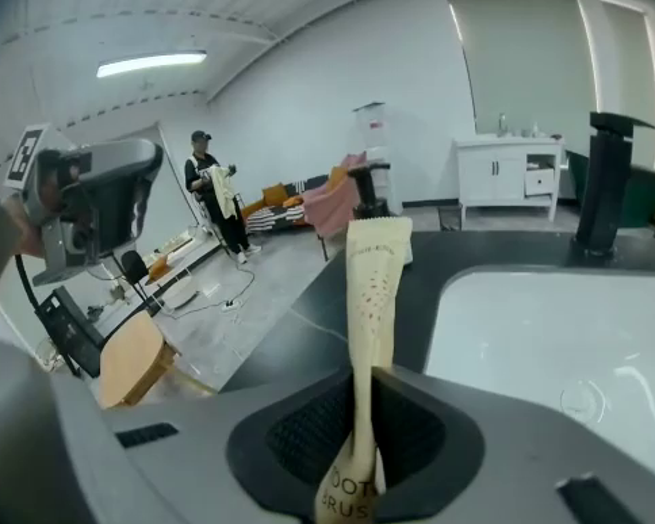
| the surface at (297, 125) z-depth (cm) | 266 |
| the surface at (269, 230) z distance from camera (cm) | 352 |
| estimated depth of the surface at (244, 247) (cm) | 283 |
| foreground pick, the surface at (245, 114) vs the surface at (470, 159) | surface at (470, 159) |
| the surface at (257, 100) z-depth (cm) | 272 |
